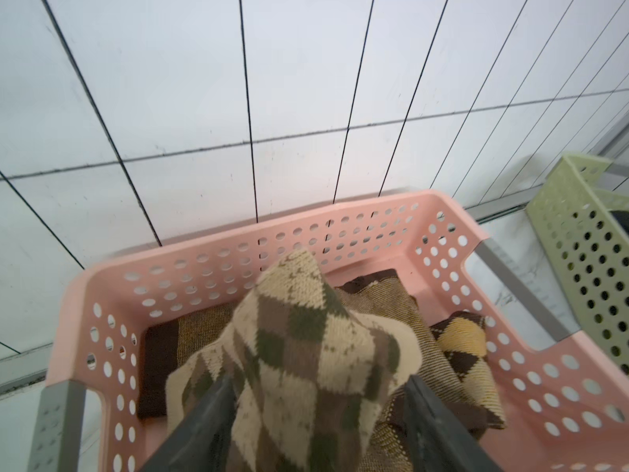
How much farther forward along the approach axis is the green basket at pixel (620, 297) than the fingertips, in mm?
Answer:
Approximately 126 millimeters.
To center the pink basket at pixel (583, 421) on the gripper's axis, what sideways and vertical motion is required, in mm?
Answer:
To center the pink basket at pixel (583, 421) on the tool axis, the gripper moves 176 millimeters to the right and 88 millimeters down.
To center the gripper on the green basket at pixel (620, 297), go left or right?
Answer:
Right, that's it.
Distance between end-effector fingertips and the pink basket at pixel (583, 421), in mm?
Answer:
Something like 201 millimeters.
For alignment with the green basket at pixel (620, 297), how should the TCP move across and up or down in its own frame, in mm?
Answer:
Shift 279 millimeters to the right and 65 millimeters down.
